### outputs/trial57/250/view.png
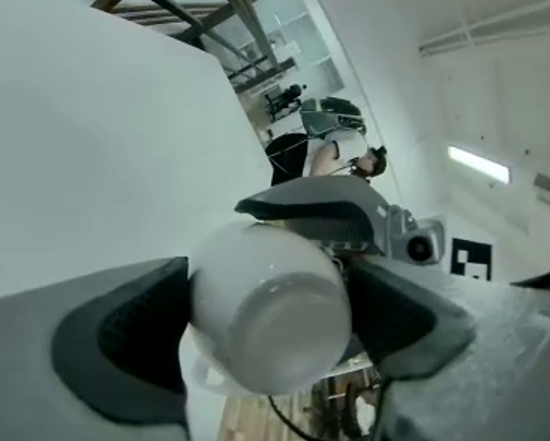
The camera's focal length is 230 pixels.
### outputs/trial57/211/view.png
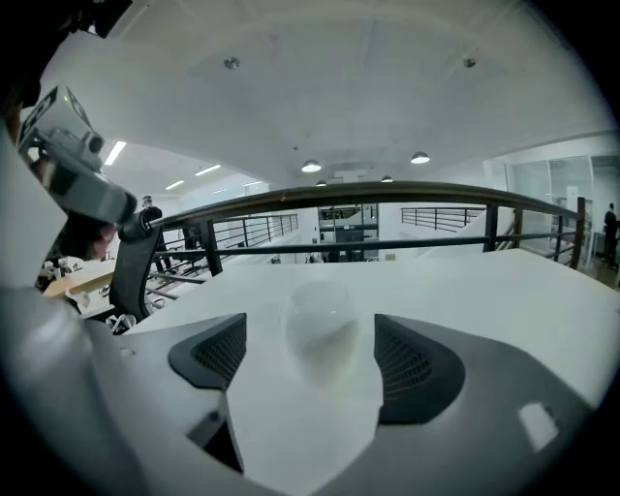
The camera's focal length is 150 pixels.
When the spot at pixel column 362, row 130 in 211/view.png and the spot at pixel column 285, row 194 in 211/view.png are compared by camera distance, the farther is the spot at pixel column 362, row 130 in 211/view.png.
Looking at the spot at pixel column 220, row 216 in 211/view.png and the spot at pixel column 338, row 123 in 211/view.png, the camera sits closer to the spot at pixel column 220, row 216 in 211/view.png.
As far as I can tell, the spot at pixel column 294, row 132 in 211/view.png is 3.150 meters from the camera.
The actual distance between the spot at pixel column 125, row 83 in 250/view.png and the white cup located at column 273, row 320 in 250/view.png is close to 0.415 meters.
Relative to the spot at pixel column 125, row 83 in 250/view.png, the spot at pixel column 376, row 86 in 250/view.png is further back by 3.096 meters.
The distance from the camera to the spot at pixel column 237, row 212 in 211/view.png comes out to 0.590 meters.
